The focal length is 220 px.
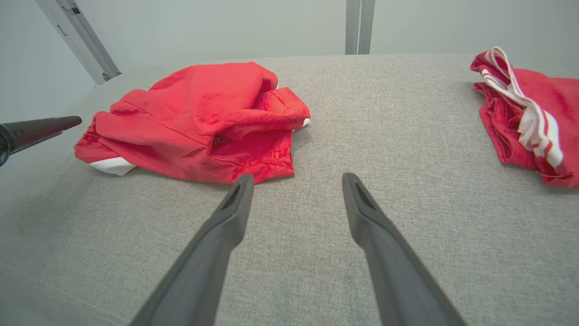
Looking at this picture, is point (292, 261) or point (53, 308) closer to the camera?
point (292, 261)

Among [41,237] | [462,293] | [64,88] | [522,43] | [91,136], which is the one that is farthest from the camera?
[64,88]

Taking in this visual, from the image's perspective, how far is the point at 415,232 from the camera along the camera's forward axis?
0.176 m

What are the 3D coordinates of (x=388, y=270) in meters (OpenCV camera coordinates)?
(0.030, 0.033, 0.066)

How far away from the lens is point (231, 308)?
17.0cm

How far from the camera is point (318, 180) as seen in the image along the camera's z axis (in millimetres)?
217

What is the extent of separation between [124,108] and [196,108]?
139 mm

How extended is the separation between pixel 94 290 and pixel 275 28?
29.58 inches

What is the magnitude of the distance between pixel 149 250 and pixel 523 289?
298 mm

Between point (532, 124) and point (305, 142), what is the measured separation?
0.682 ft

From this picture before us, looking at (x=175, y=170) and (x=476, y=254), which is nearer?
(x=476, y=254)

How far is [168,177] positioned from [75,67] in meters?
0.902

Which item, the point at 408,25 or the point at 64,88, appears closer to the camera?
the point at 408,25

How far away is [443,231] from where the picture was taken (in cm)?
17.3

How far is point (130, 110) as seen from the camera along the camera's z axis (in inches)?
10.75

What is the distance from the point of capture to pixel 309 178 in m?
0.220

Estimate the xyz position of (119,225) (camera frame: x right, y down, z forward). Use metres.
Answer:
(-0.177, 0.066, 0.226)

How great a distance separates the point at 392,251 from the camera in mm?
69

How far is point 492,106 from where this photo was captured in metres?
0.237

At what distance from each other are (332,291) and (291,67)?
1.164 ft

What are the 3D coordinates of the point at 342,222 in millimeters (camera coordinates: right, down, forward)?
(45, 52, 189)

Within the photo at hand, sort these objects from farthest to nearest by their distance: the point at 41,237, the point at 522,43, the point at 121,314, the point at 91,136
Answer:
the point at 522,43 > the point at 91,136 > the point at 41,237 > the point at 121,314

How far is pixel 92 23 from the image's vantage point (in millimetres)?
817
